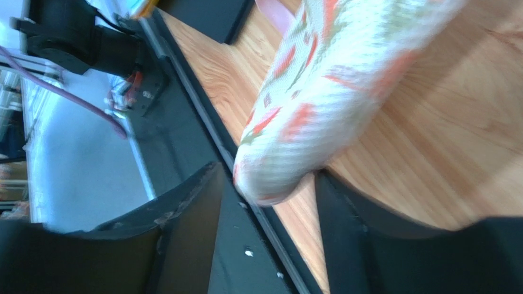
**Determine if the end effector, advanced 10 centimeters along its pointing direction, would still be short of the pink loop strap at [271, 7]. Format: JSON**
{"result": true}

